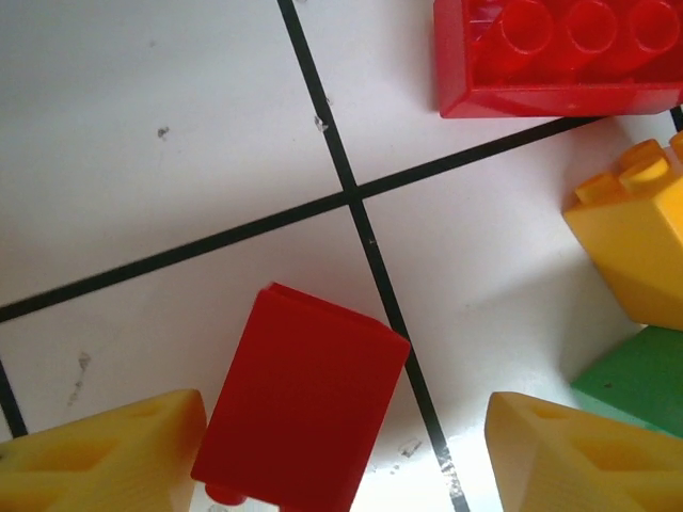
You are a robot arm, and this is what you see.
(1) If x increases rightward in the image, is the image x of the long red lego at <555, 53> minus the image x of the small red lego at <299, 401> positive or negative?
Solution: positive
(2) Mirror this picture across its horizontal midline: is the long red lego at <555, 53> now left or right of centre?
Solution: right
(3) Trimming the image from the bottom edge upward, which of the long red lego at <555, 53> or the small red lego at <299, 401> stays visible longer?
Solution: the long red lego
